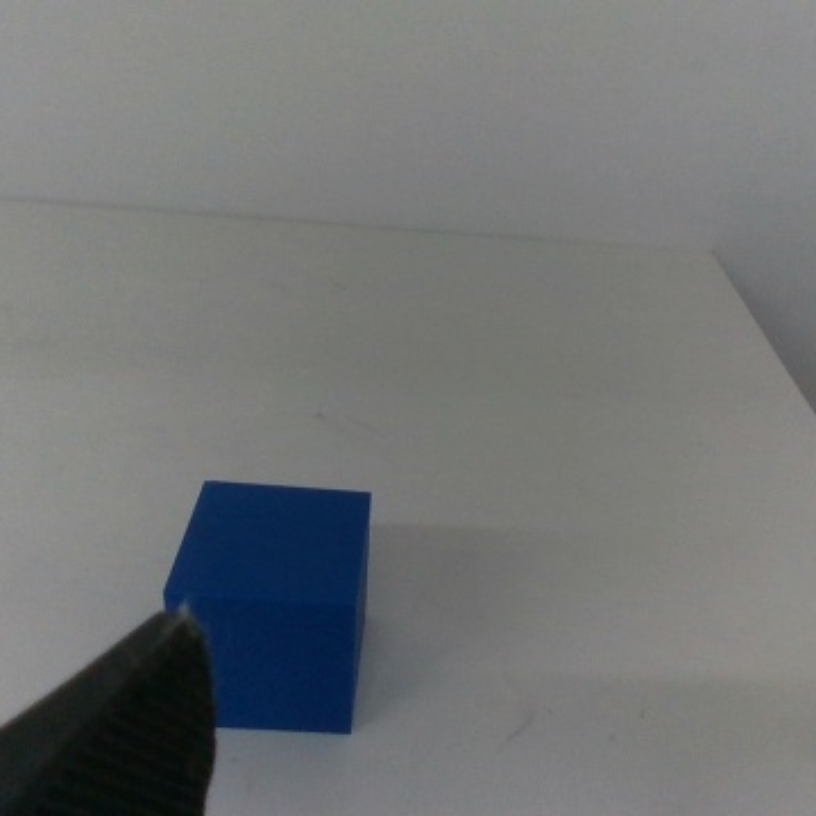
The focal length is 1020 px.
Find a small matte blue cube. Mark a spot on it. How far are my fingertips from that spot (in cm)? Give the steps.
Where the fingertips would meet: at (522, 689), depth ≈ 11.9 cm
Small matte blue cube: at (270, 570), depth ≈ 27.6 cm
Ahead = object depth - fingertip depth = 27.6 - 11.9 = 15.7 cm
Right of the fingertips ≈ -5.8 cm
Down from the fingertips ≈ 1.0 cm
Straight-line distance = √(ahead² + right² + down²) = √(15.7² + (-5.8)² + 1.0²) = 16.8 cm
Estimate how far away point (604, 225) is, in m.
0.654
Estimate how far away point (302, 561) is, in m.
0.280
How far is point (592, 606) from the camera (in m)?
0.353
